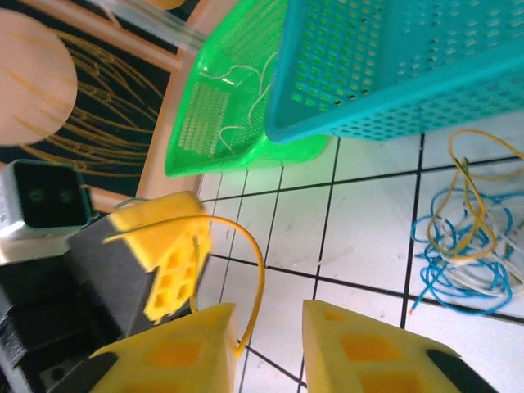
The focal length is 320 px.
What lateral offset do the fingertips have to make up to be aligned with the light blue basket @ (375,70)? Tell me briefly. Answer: 10.9 cm to the right, roughly.
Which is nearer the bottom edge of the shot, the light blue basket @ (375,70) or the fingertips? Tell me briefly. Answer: The fingertips are nearer the bottom of the shot than the light blue basket @ (375,70).
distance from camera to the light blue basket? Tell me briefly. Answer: That's 31.6 cm.
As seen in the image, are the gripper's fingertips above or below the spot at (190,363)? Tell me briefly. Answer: In the image, the gripper's fingertips are above the spot at (190,363).
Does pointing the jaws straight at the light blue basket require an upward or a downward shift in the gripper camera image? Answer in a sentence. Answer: Shift up, then it points at the light blue basket.
